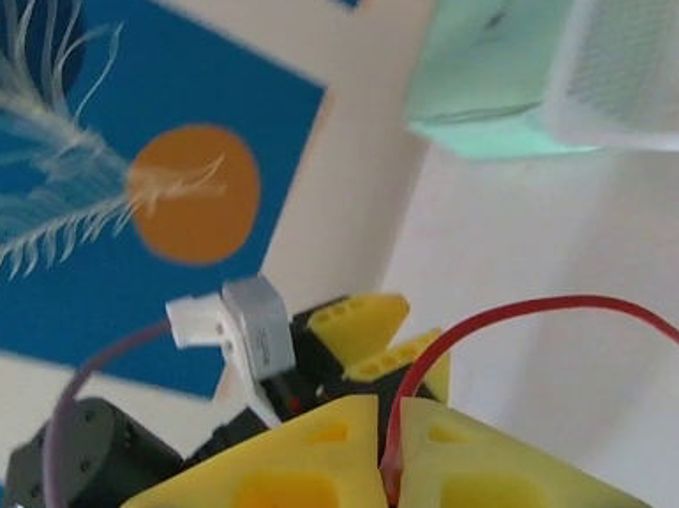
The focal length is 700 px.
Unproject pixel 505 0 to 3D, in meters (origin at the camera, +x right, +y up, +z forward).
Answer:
(0.172, 0.262, 0.687)

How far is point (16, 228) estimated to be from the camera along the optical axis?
72.3 cm

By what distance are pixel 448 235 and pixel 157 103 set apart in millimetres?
360

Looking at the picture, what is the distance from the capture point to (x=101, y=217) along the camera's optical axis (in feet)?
2.500

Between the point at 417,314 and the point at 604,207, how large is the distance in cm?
25.9

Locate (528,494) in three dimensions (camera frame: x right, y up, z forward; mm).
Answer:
(19, -25, 72)

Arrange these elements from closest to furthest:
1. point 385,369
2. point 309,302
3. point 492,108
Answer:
point 385,369 < point 492,108 < point 309,302

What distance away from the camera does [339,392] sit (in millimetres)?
366

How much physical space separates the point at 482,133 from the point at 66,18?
0.449m

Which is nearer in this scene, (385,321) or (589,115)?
(385,321)

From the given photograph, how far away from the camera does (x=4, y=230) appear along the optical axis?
71.8cm

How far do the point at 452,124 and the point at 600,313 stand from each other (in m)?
0.244

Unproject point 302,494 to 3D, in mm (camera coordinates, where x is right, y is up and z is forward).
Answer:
(-4, -25, 76)

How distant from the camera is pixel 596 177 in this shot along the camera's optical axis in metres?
0.634

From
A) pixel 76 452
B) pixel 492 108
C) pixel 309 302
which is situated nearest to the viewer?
pixel 76 452

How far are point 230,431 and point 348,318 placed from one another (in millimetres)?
95

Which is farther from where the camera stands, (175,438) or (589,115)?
(175,438)

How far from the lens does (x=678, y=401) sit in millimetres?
509

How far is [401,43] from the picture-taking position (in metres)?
0.921

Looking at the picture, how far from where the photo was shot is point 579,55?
22.39 inches

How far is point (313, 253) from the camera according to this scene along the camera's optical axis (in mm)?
892

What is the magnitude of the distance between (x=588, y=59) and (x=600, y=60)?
0.042 ft

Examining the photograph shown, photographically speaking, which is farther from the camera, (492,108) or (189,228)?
(189,228)
